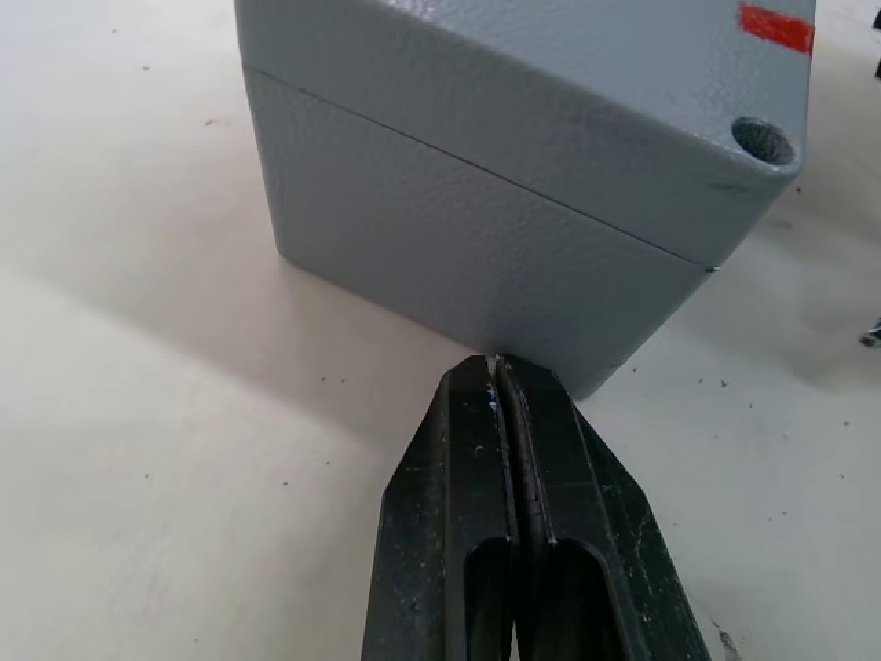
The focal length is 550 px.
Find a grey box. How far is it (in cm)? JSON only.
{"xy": [525, 172], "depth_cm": 6.4}
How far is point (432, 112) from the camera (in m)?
0.062
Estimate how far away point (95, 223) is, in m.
0.102
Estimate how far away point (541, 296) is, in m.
0.079
